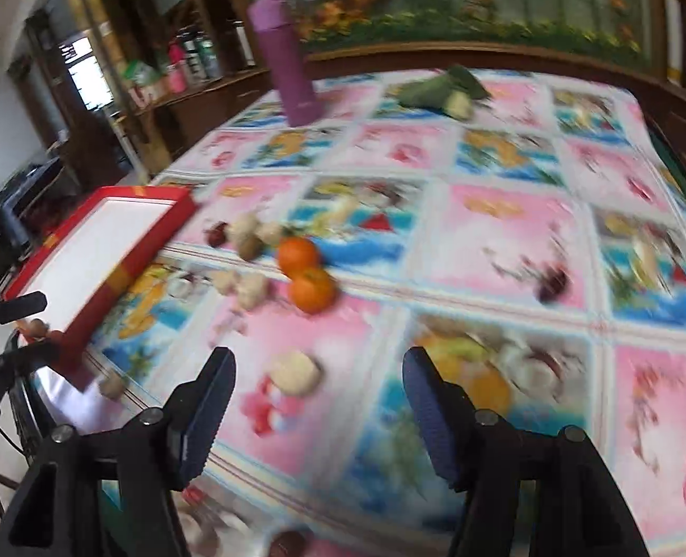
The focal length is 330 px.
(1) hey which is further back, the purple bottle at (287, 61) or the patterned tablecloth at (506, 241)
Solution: purple bottle
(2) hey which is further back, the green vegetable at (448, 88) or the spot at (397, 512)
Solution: green vegetable at (448, 88)
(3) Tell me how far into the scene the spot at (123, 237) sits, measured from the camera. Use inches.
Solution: 14
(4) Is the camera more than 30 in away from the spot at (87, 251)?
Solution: No.
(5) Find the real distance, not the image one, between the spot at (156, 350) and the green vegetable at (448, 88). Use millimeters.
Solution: 469
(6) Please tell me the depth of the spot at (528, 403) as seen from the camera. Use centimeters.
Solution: 15
